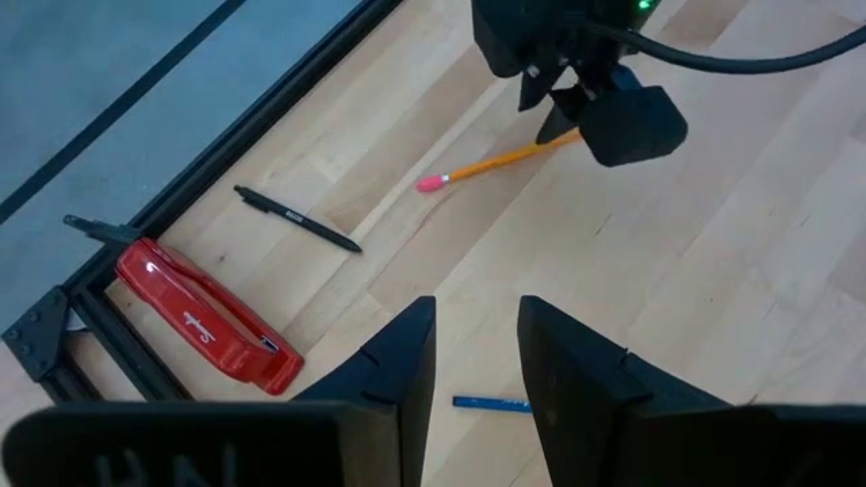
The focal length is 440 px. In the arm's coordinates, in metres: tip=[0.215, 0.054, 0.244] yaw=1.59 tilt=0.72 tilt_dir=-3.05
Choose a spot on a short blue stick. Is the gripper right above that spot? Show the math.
Short blue stick: pixel (490, 403)
Going straight down, the gripper lands at: (470, 386)
Gap right in the image ≈ 0.016 m
Gap up in the image ≈ -0.012 m
Image right, in the arm's axes = (cos(yaw), sin(yaw)) = (cos(1.59), sin(1.59)) = (-0.019, 1.000)
Image up, in the arm's axes = (-sin(yaw), cos(yaw)) = (-1.000, -0.019)
Move = gap right × image right + gap up × image up = 0.016 × (-0.019, 1.000) + (-0.012) × (-1.000, -0.019) = (0.012, 0.016) m
Target = tip + move = (0.215, 0.054) + (0.012, 0.016) = (0.227, 0.070) m
Length of the move = √(0.012² + 0.016²) = 0.02000 m
Lined up (within 0.02 m)? 0.02000 ≥ 0.02, so no
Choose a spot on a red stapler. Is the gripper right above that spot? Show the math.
Red stapler: pixel (203, 318)
Going straight down, the gripper lands at: (470, 386)
Gap right in the image ≈ -0.202 m
Gap up in the image ≈ 0.047 m
Image right, in the arm's axes = (cos(yaw), sin(yaw)) = (cos(1.59), sin(1.59)) = (-0.019, 1.000)
Image up, in the arm's axes = (-sin(yaw), cos(yaw)) = (-1.000, -0.019)
Move = gap right × image right + gap up × image up = -0.202 × (-0.019, 1.000) + 0.047 × (-1.000, -0.019) = (-0.043, -0.203) m
Target = tip + move = (0.215, 0.054) + (-0.043, -0.203) = (0.172, -0.149) m
Length of the move = √((-0.043)² + (-0.203)²) = 0.208 m
Lined up (within 0.02 m)? 0.208 ≥ 0.02, so no
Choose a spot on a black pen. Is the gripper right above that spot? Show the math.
Black pen: pixel (299, 221)
Going straight down, the gripper lands at: (470, 386)
Gap right in the image ≈ -0.155 m
Gap up in the image ≈ 0.148 m
Image right, in the arm's axes = (cos(yaw), sin(yaw)) = (cos(1.59), sin(1.59)) = (-0.019, 1.000)
Image up, in the arm's axes = (-sin(yaw), cos(yaw)) = (-1.000, -0.019)
Move = gap right × image right + gap up × image up = -0.155 × (-0.019, 1.000) + 0.148 × (-1.000, -0.019) = (-0.145, -0.158) m
Target = tip + move = (0.215, 0.054) + (-0.145, -0.158) = (0.070, -0.104) m
Length of the move = √((-0.145)² + (-0.158)²) = 0.214 m
Lined up (within 0.02 m)? 0.214 ≥ 0.02, so no
